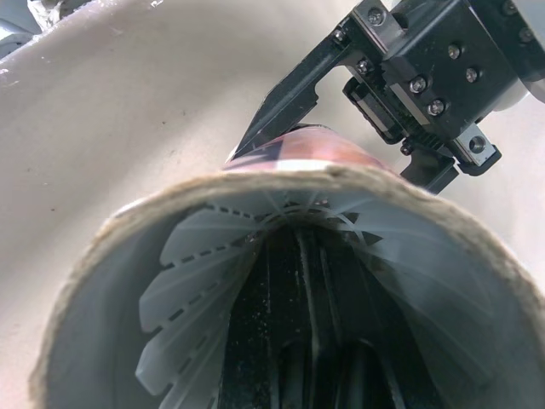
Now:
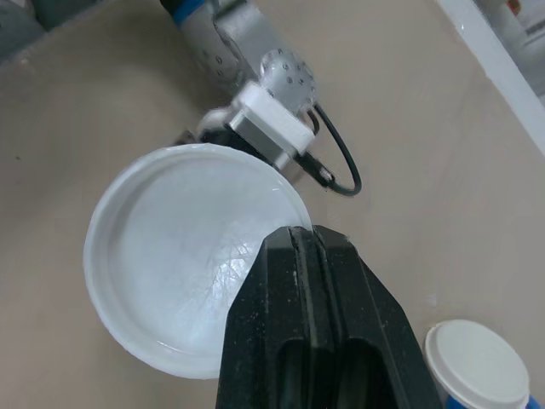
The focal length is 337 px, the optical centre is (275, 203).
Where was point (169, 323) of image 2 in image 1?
out of view
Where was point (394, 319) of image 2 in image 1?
on the gripper
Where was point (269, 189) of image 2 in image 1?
moved
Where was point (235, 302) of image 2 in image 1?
on the gripper
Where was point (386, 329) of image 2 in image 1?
on the gripper
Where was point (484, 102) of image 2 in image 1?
out of view
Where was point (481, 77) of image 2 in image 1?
out of view
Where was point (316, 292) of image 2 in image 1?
on the gripper
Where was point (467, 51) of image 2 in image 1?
out of view
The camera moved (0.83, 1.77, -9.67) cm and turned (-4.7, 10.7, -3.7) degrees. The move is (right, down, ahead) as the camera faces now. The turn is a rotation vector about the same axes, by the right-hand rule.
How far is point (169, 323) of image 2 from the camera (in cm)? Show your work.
In image 1: out of view, so can't triangulate
Depth ≈ 9.8 cm
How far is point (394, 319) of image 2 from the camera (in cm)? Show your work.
In image 1: it moves with the camera, so can't triangulate
Depth ≈ 6.3 cm
